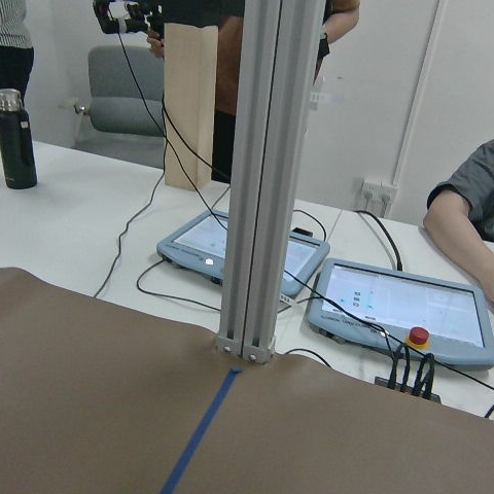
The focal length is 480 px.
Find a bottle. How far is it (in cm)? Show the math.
Position in the image: (10, 117)
Edges: (7, 89), (21, 189)
Size in the image = sqrt((21 - 7)^2 + (189 - 89)^2) = 101 px
Real size: about 23.0 cm
Depth = focal length * real size / size in the image = 480 * 23.0 / 101 = 109.3 cm
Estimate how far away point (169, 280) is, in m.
0.882
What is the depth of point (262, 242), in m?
0.489
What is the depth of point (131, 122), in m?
2.360
